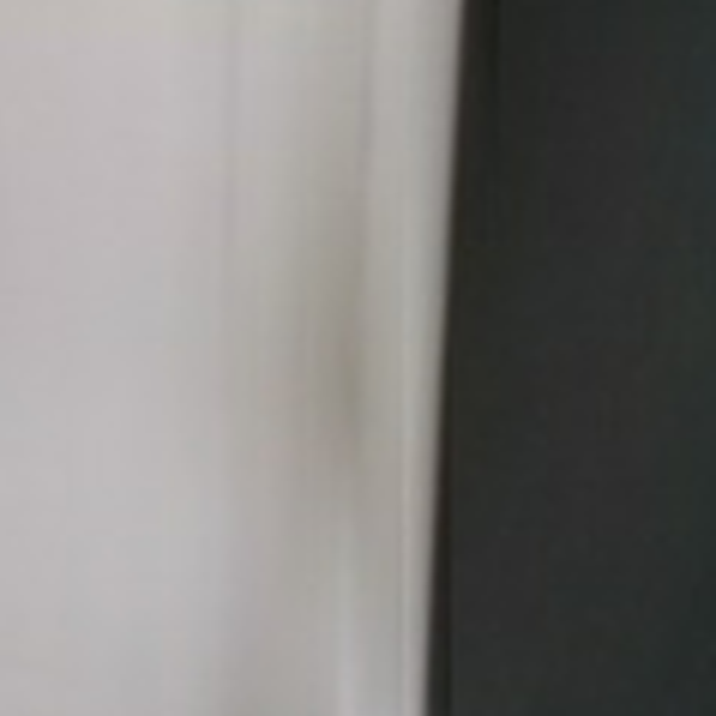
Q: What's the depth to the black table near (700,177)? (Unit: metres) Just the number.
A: 0.212
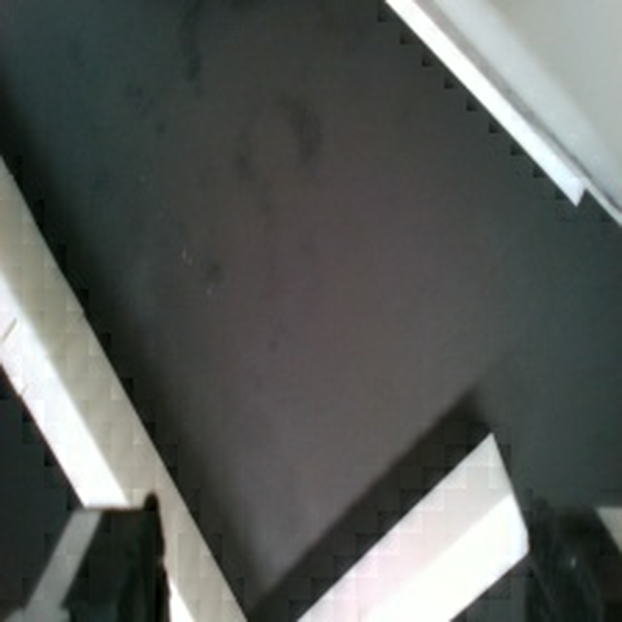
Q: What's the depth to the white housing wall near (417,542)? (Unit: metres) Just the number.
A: 0.225
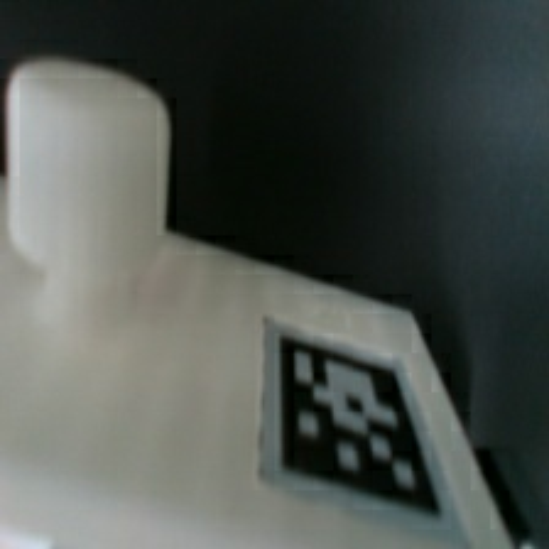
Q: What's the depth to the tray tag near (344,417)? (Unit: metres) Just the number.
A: 0.054
